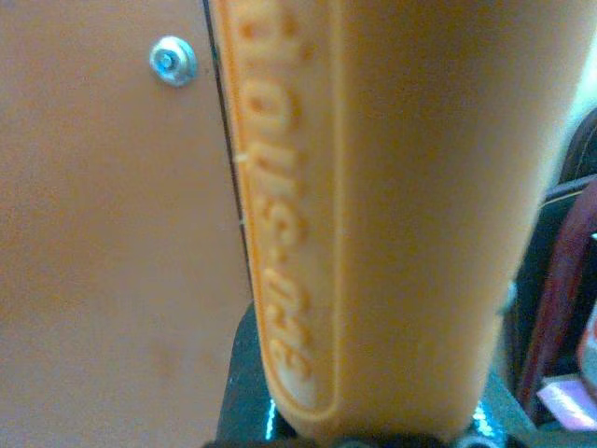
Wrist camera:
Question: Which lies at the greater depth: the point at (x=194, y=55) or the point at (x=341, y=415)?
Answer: The point at (x=194, y=55)

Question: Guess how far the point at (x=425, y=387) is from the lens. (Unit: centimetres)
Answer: Approx. 6.2 cm

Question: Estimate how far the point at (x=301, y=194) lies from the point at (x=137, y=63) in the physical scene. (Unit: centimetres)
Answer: Approx. 51.0 cm

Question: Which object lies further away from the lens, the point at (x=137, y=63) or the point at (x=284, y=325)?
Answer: The point at (x=137, y=63)

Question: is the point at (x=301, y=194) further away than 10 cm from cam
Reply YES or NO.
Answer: NO

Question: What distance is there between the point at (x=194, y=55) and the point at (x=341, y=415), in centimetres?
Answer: Approx. 50.1 cm

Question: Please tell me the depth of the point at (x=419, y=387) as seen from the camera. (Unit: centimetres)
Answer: Approx. 6.2 cm

